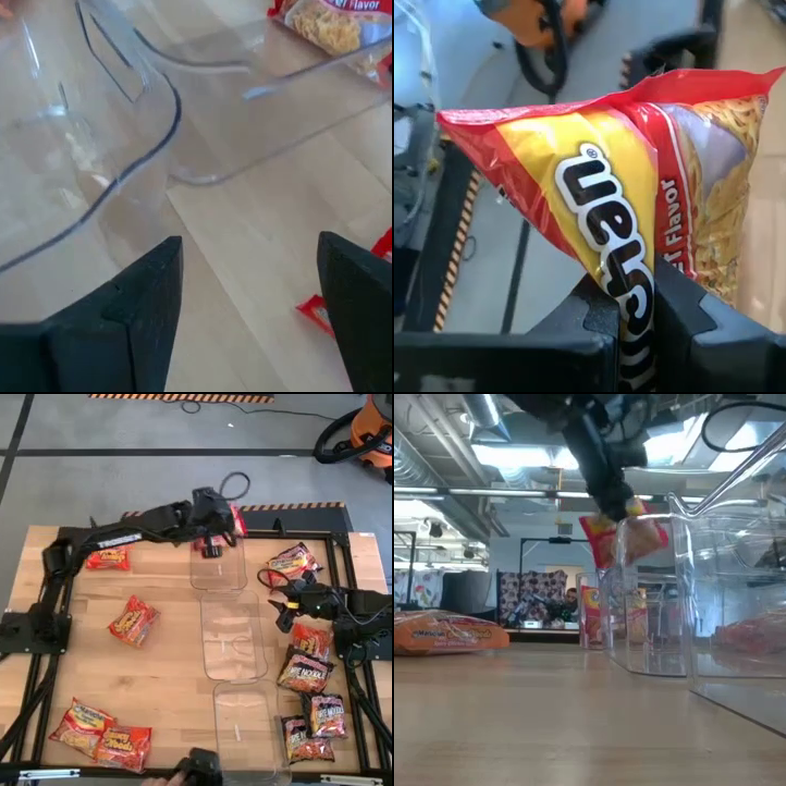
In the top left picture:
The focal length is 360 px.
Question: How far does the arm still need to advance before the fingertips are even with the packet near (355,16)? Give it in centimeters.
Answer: 22.9

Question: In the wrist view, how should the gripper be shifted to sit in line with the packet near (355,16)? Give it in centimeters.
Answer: 10.7 to the right, then 9.3 up

